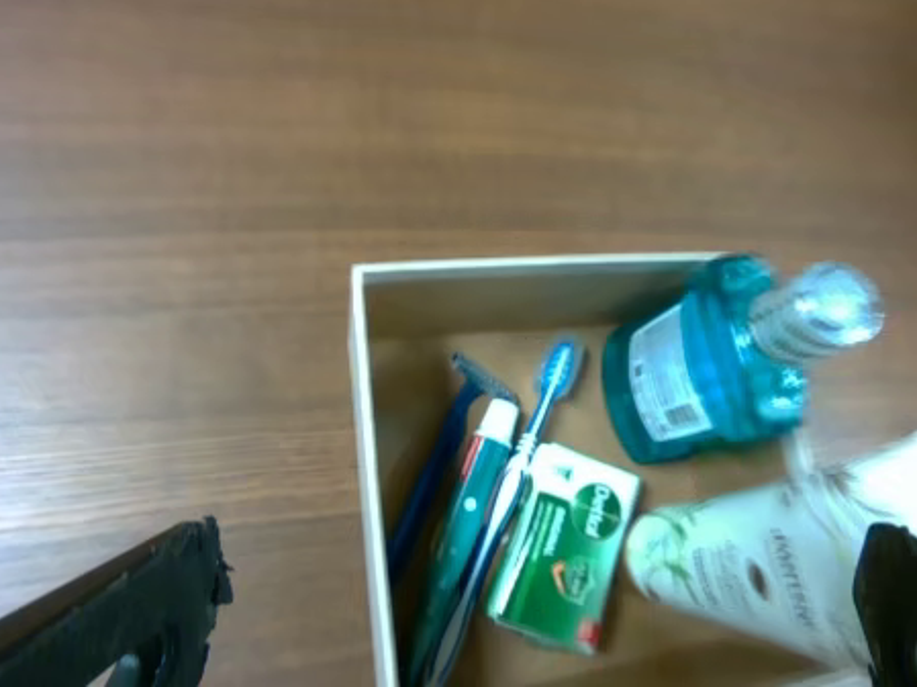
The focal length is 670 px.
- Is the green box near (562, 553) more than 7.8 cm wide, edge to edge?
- no
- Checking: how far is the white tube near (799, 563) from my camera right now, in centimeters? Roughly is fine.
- 21 cm
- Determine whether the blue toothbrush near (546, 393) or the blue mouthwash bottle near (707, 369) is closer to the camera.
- the blue mouthwash bottle
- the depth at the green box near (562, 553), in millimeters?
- 319 mm
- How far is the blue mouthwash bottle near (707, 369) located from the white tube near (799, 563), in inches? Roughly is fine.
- 4 in
